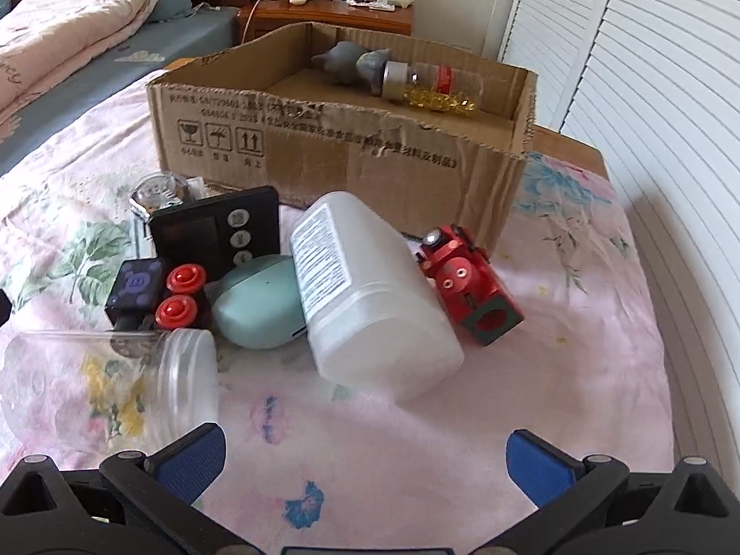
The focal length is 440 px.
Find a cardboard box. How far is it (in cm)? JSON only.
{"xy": [246, 115], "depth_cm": 23.7}
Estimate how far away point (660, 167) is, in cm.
42.4
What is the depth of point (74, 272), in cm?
22.9
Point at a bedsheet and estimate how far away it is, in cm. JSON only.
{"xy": [328, 465], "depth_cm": 17.9}
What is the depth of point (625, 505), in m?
0.07
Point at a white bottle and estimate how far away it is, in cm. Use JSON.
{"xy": [380, 332], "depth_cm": 15.7}
